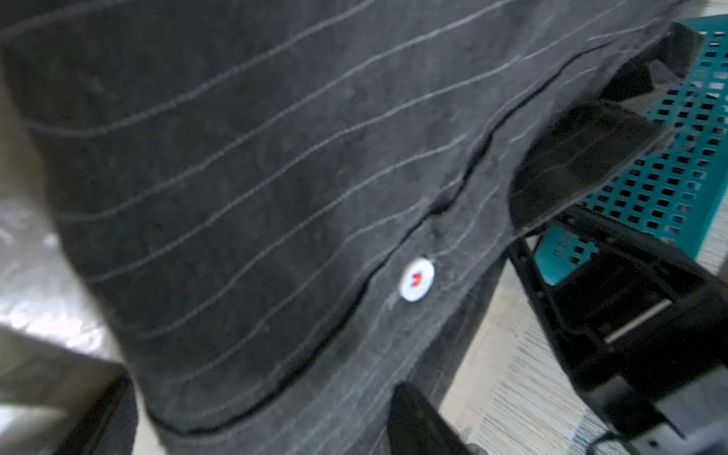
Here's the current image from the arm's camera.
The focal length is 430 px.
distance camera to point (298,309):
10.5cm
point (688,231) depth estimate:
43.8cm
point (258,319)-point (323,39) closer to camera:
point (323,39)
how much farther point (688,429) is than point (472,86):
9.0cm
